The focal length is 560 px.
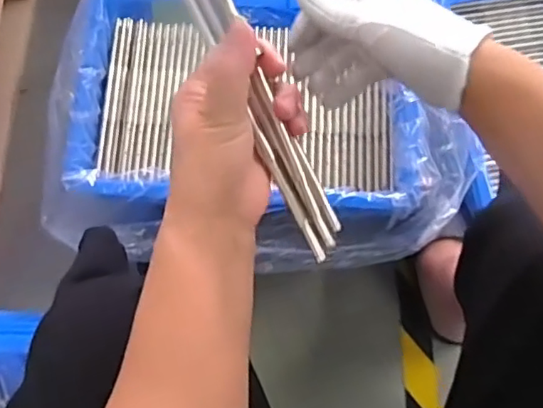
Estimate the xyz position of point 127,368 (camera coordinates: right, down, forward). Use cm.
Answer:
(-8.1, 8.7, 33.5)

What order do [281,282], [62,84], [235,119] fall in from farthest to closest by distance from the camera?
1. [281,282]
2. [62,84]
3. [235,119]

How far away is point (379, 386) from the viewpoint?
2.719ft

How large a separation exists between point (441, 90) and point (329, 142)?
35.9cm

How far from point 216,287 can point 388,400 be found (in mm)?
568

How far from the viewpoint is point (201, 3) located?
1.194 ft

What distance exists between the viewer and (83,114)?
0.656m

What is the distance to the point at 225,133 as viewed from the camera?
0.318 meters

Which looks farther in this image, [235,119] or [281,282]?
[281,282]

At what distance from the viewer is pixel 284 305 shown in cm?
81.6

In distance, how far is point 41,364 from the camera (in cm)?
39.9

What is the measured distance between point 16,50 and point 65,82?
266 mm

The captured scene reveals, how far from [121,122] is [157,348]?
437mm

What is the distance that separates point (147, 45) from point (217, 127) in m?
0.453

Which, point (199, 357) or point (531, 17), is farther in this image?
point (531, 17)

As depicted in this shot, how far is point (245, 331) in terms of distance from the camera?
354 millimetres

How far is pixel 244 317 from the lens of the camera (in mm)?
353

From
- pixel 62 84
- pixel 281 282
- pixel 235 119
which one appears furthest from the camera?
pixel 281 282

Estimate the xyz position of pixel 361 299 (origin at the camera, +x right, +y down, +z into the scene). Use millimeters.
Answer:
(125, 125, 837)

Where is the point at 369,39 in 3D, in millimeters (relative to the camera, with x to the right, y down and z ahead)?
(60, -102, 334)

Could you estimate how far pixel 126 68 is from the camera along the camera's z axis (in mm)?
710

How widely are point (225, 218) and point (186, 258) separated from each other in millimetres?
31
